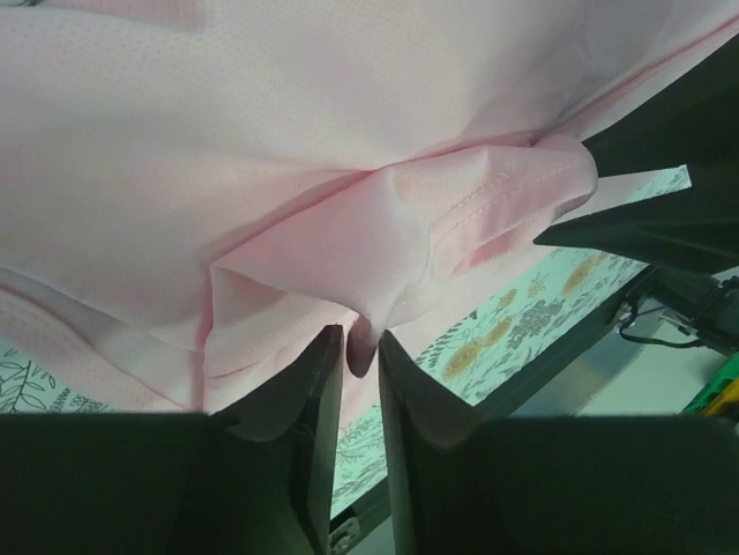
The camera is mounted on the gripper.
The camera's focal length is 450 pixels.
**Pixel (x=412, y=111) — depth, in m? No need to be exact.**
Approx. 0.16 metres

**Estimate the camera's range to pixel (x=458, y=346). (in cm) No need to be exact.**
Approx. 33 centimetres

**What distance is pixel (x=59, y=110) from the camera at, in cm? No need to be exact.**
Approx. 10 centimetres

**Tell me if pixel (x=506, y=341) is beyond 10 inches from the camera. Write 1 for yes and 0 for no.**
1

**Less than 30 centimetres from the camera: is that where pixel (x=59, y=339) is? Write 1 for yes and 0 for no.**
1

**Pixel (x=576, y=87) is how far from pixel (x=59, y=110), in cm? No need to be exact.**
Approx. 22 centimetres

